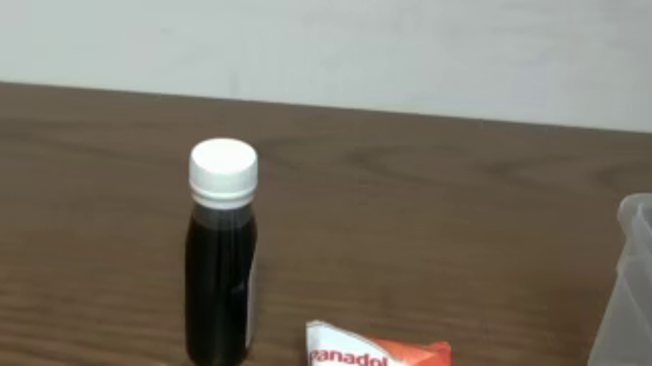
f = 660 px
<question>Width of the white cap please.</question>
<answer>0.028 m</answer>
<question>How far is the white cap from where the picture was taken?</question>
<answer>0.281 m</answer>
